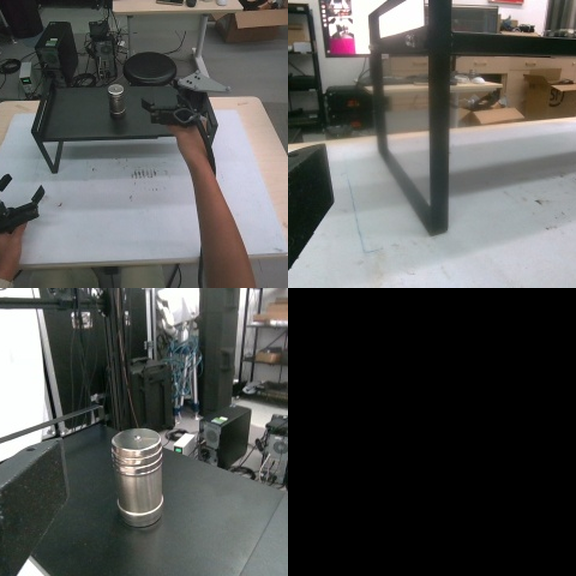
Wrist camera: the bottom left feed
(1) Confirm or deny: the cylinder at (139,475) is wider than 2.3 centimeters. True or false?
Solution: True.
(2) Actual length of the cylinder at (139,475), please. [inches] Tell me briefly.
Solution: Tip to tip, the cylinder at (139,475) measures about 3.4 inches.
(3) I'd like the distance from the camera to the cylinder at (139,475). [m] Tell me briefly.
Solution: Seen from the camera, the cylinder at (139,475) lies at a depth of 0.207 meters.
